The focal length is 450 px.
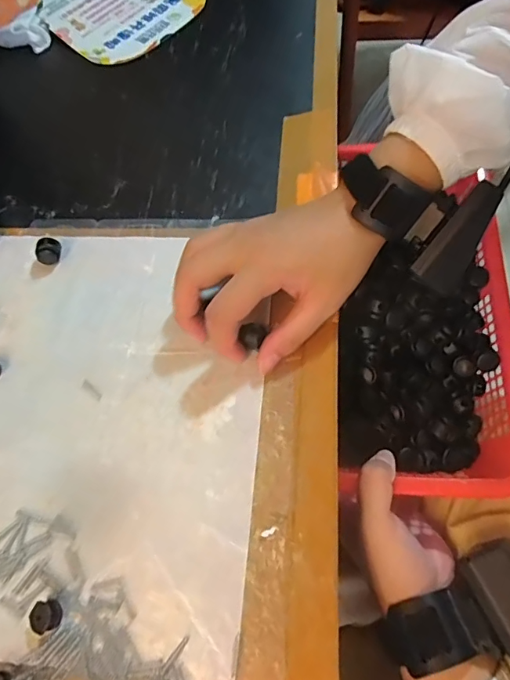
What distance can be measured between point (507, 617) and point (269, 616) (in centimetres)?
14.1

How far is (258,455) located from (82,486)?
0.334 ft

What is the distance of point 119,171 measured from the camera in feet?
1.223

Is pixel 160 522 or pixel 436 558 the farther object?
pixel 436 558

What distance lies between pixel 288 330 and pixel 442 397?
136 mm

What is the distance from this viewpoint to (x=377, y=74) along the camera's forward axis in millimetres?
1428

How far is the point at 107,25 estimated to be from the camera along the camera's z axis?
465 mm

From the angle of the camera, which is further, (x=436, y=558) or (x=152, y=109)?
(x=152, y=109)

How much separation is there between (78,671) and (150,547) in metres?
0.059

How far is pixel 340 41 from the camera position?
0.957 meters

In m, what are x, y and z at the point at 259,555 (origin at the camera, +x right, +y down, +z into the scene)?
(0.003, 0.111, 0.242)

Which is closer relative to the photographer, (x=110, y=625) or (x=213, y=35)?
(x=110, y=625)

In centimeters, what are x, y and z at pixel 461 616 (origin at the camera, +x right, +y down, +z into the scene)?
(12.2, 16.3, 27.3)

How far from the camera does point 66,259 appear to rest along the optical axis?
0.336 meters

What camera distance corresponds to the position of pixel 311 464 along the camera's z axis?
0.260 m

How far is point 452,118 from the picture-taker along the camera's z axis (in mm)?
243

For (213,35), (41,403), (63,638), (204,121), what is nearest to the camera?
(63,638)

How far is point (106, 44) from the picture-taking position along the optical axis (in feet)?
1.478

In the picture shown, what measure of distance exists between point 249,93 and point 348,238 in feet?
0.719

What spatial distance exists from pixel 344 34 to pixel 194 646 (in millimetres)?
1121

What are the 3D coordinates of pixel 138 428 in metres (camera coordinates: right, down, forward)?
(-0.070, 0.053, 0.279)

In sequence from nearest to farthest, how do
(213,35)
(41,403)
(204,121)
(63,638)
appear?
(63,638)
(41,403)
(204,121)
(213,35)

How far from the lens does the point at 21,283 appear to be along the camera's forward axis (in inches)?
13.00
